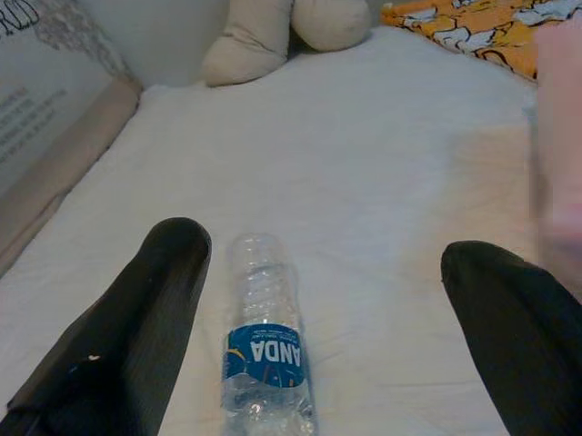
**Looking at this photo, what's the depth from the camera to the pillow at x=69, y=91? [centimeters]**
81.5

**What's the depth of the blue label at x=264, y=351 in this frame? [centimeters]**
25.9

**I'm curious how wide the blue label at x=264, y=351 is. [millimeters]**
56

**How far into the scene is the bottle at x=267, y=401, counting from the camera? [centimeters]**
25.4

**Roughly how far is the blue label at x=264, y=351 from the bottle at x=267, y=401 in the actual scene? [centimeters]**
3.3

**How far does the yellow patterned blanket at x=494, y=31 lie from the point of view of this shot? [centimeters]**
76.6

